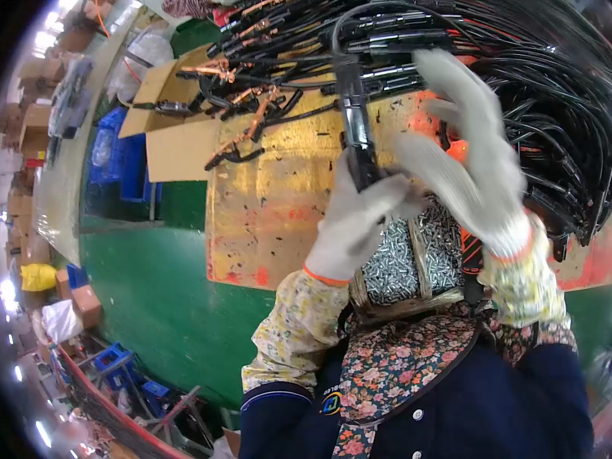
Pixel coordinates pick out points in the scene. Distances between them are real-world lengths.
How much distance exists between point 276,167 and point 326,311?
24.7 cm

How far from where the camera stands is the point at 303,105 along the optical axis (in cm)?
37.2

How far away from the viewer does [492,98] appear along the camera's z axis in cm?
11.3

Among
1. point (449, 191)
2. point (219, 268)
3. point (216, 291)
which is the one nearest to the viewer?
point (449, 191)

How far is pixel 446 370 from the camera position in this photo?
0.16 m

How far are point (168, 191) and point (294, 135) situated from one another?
127.9 centimetres

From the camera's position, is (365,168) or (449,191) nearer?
(449,191)

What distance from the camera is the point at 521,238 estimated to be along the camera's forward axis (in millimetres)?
135

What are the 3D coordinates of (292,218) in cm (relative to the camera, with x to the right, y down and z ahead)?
(-2.2, -1.8, 38.9)

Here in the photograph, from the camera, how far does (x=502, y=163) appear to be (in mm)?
119

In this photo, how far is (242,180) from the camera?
0.41 metres

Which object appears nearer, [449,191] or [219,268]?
[449,191]

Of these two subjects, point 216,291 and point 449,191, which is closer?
point 449,191

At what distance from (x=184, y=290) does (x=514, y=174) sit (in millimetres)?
1519

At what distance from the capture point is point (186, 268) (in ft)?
4.22

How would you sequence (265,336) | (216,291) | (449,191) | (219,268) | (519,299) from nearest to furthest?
(449,191)
(519,299)
(265,336)
(219,268)
(216,291)

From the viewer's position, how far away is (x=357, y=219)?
232 millimetres

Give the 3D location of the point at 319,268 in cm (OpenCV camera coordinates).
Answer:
(1.4, 4.2, 25.2)

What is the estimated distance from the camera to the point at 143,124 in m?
0.58

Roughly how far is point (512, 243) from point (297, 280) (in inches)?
9.07

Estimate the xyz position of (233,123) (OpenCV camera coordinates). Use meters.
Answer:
(-0.141, -0.197, 0.401)

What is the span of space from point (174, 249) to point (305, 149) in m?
1.27

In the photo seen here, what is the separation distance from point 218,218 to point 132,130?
1.899 ft
